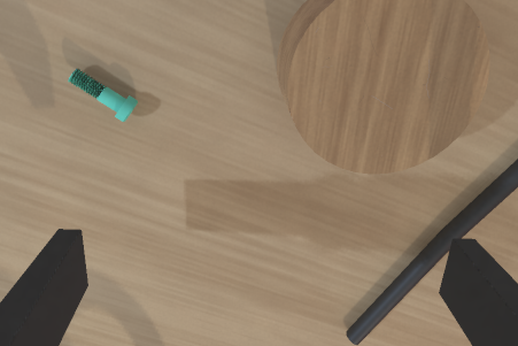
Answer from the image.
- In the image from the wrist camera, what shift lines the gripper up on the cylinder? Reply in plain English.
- In the plane normal to the approach direction, the tool must move to align with the cylinder by 1.1 inches right and 2.0 inches up.
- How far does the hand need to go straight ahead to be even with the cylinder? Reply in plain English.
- Along the tool axis, the cylinder sits beyond the tool tip by 0.3 inches.
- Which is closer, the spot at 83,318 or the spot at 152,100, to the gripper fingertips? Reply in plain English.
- Of the spot at 152,100 and the spot at 83,318, the fingertips are closer to the spot at 152,100.
